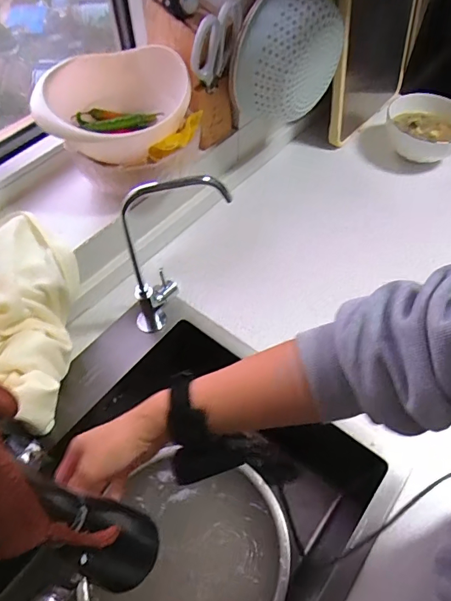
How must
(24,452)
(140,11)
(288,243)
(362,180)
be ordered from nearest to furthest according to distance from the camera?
(24,452) < (140,11) < (362,180) < (288,243)

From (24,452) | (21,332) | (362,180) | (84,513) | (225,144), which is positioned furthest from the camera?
(362,180)

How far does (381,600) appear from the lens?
1.471ft

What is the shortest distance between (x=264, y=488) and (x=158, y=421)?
0.280 m

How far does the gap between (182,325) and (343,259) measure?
521 mm

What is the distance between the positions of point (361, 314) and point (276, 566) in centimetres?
41.3

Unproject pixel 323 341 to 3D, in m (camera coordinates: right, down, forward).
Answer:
(0.079, 0.033, 0.340)

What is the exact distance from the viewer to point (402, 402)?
0.999ft

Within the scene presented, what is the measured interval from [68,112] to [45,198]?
0.542ft

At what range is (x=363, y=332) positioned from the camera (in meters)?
0.311

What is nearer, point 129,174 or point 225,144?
point 129,174

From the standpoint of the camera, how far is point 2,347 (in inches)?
21.69

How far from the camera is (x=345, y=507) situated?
2.015ft

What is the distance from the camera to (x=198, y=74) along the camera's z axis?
0.615m

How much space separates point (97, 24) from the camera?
716mm

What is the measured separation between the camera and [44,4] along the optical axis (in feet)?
2.410

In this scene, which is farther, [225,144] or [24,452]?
[225,144]

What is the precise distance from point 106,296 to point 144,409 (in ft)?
1.109

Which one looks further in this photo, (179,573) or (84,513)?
(179,573)

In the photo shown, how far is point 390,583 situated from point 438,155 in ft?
2.443

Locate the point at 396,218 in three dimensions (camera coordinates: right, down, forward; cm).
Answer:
(38.0, -18.1, 93.3)

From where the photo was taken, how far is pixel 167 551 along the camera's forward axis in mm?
567

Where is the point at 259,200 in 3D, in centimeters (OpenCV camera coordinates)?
(7.3, -21.5, 91.4)
